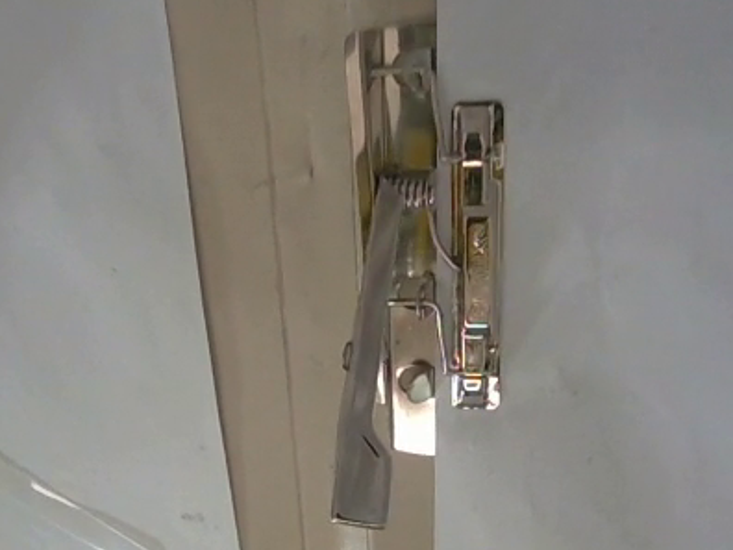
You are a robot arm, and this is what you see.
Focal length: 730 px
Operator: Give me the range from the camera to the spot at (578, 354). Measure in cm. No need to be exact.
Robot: 17 centimeters
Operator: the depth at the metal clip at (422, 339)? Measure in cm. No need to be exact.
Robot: 17 centimeters
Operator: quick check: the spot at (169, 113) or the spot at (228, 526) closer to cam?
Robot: the spot at (169, 113)
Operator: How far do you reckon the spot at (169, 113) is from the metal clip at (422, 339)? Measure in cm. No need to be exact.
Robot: 8 centimeters
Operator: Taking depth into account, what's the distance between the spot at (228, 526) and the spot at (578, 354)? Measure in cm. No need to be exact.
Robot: 11 centimeters
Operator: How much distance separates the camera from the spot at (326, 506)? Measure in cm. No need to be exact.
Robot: 19 centimeters
